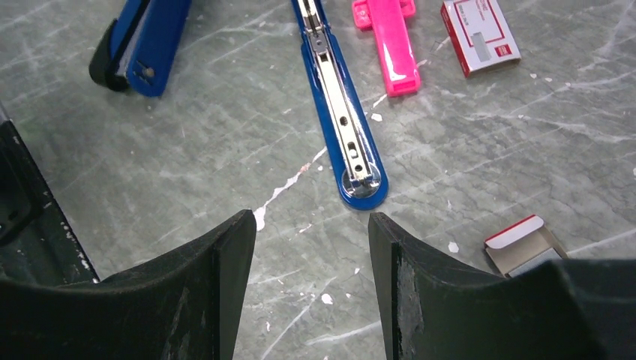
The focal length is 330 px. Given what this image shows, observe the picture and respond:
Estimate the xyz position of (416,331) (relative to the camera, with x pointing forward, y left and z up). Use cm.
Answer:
(7.4, -2.1, -3.5)

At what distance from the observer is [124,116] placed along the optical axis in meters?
0.303

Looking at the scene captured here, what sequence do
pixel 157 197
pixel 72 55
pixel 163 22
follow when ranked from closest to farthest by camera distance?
1. pixel 157 197
2. pixel 163 22
3. pixel 72 55

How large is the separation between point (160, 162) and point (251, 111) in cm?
9.1

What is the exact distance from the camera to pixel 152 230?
0.267 metres

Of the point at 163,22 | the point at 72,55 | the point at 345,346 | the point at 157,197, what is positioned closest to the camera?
the point at 345,346

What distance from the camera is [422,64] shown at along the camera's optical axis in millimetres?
263

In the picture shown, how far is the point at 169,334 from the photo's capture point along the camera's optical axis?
0.068 metres

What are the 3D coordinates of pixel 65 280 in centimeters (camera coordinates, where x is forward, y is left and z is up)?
(26.7, 21.4, -8.5)

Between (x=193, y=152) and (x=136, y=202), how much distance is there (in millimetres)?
64

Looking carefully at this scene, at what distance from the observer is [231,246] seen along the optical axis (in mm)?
113

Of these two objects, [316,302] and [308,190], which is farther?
[308,190]

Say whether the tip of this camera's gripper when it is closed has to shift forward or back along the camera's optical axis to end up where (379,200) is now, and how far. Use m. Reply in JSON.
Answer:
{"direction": "forward", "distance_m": 0.085}

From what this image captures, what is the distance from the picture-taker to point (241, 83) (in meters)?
0.289

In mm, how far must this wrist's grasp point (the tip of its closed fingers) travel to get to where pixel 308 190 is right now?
104

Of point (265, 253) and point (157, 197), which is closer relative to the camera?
point (265, 253)

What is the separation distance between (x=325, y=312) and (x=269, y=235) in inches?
2.72

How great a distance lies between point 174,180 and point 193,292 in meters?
0.218

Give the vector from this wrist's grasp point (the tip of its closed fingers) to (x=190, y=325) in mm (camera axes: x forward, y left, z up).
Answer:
(-70, 27, -17)

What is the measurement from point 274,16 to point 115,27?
14.8cm

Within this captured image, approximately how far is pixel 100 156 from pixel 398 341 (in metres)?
0.311

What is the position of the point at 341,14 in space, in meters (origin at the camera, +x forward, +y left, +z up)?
(0.290, -0.016, 0.146)

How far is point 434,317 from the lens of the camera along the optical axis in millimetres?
62

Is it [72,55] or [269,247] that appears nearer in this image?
[269,247]

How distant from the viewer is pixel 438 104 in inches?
9.93

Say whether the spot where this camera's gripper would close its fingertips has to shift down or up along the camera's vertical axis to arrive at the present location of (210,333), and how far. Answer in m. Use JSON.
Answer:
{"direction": "down", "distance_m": 0.026}

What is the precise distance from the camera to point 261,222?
0.828 ft
